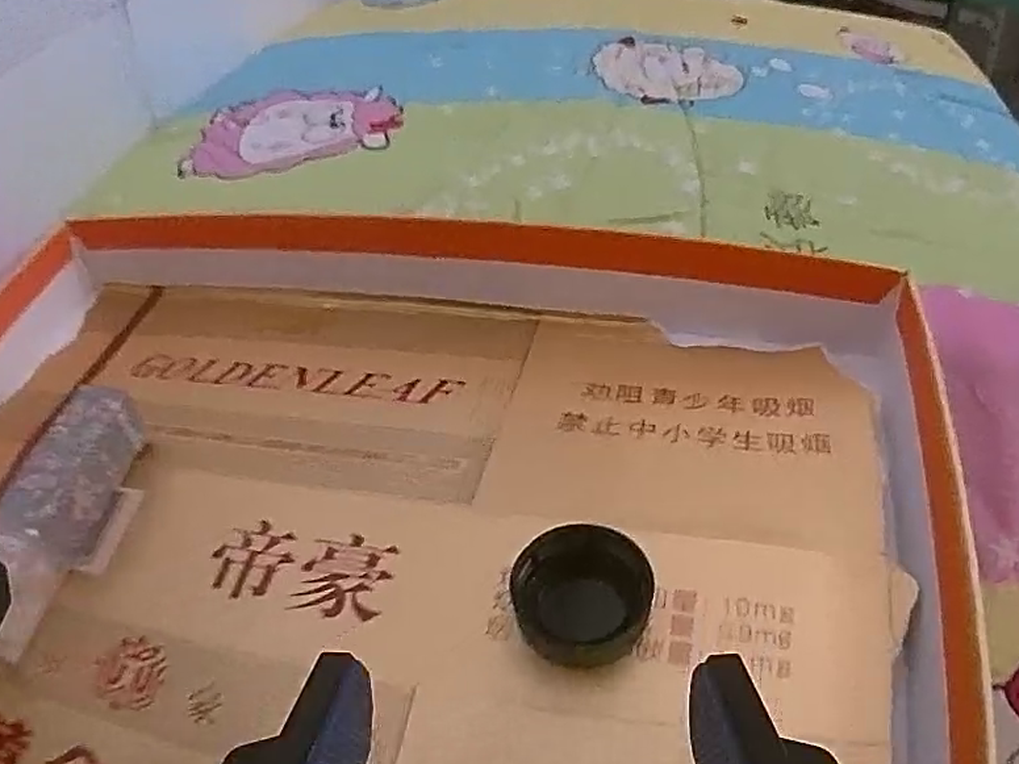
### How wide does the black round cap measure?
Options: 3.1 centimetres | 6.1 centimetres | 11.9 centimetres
3.1 centimetres

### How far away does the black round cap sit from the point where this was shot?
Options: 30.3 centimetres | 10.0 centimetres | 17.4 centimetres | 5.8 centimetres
17.4 centimetres

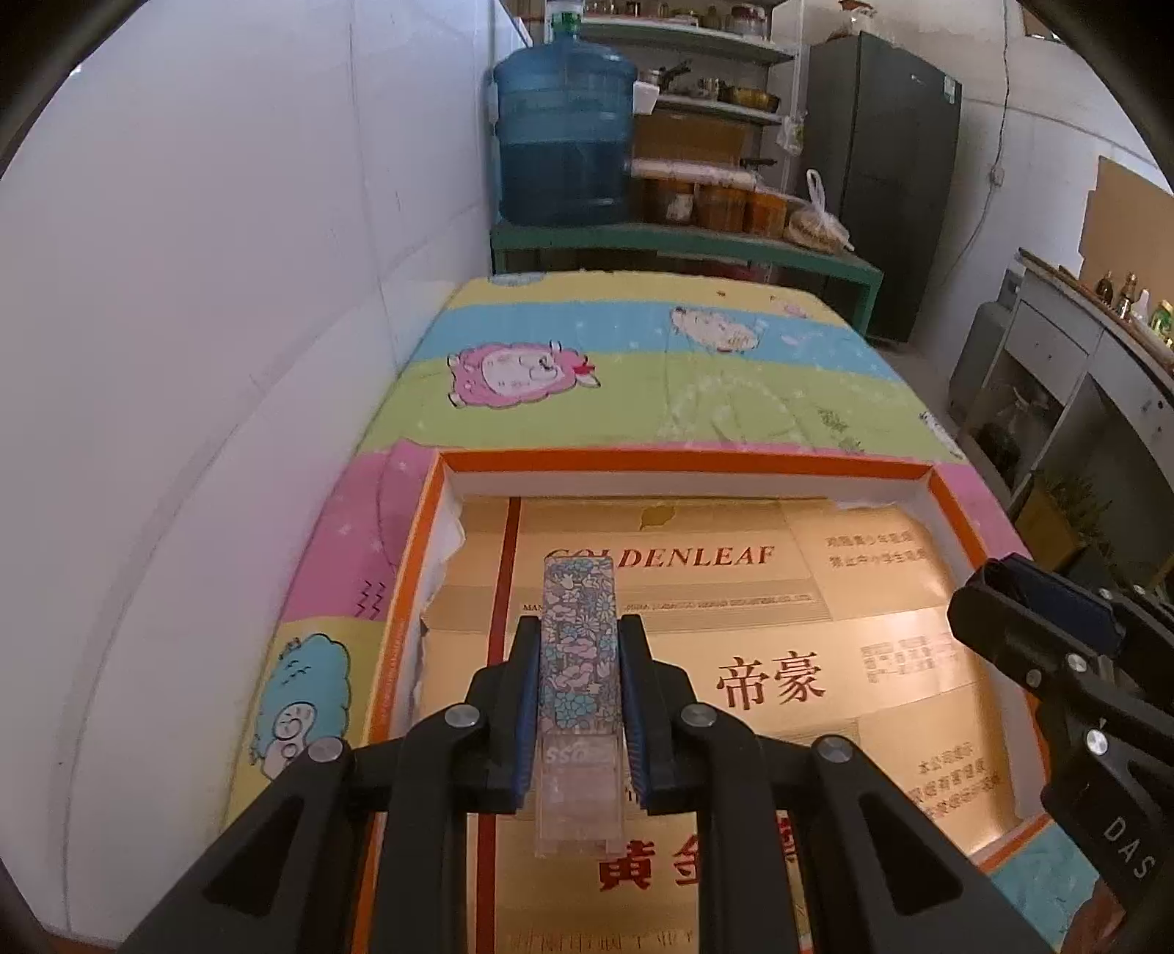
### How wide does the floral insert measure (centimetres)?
1.9 centimetres

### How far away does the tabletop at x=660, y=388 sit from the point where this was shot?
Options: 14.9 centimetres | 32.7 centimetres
32.7 centimetres

